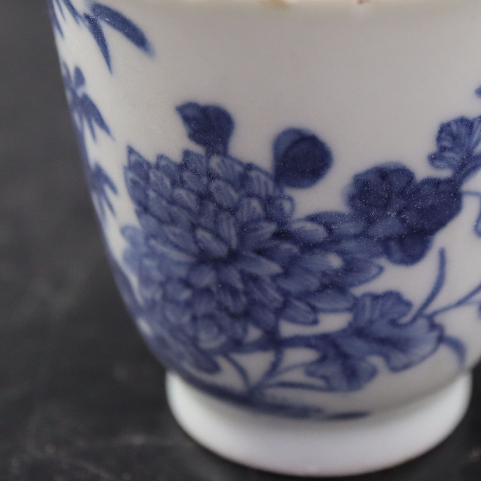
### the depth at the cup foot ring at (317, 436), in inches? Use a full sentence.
From where the picture was taken, the cup foot ring at (317, 436) is about 7.1 in away.

